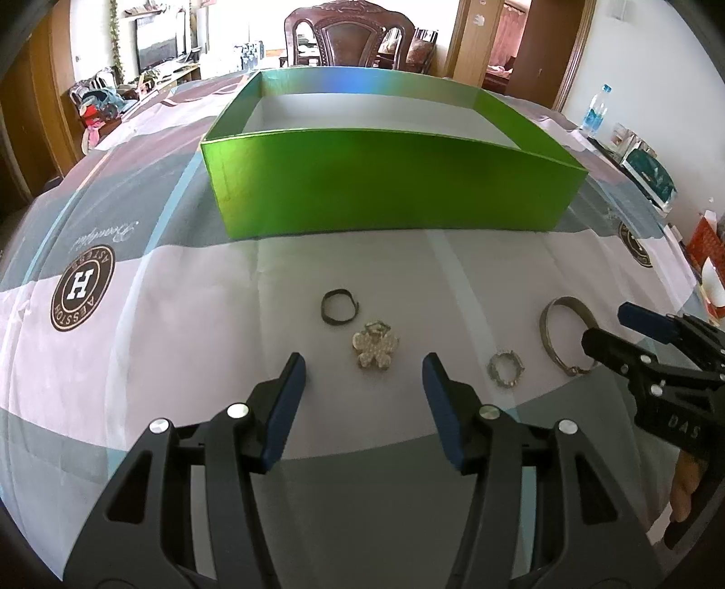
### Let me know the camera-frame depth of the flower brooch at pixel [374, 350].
The flower brooch at pixel [374, 350] is at a depth of 13.1 centimetres.

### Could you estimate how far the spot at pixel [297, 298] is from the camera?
The z-distance from the camera to the spot at pixel [297, 298] is 14.9 centimetres.

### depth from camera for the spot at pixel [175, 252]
From the look of it, the spot at pixel [175, 252] is 15.7 centimetres from the camera.

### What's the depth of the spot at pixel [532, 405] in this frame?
From the lens, the spot at pixel [532, 405] is about 12.4 centimetres away.

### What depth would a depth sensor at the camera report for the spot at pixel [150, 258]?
The spot at pixel [150, 258] is at a depth of 15.1 centimetres.

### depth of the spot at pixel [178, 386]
The camera is separated from the spot at pixel [178, 386] by 11.0 centimetres.

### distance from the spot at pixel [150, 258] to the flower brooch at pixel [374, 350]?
The distance separating the spot at pixel [150, 258] and the flower brooch at pixel [374, 350] is roughly 16.2 centimetres.

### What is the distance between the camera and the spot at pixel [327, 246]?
The spot at pixel [327, 246] is at a depth of 17.3 centimetres.

